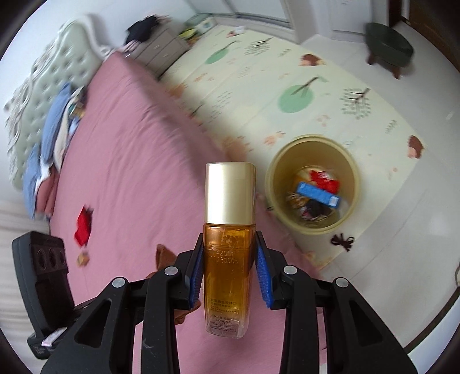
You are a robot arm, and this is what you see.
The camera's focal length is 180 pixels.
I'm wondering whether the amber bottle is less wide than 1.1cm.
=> No
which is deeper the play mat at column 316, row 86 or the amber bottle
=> The play mat is the farther one.
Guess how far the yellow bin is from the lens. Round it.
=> Roughly 67cm.
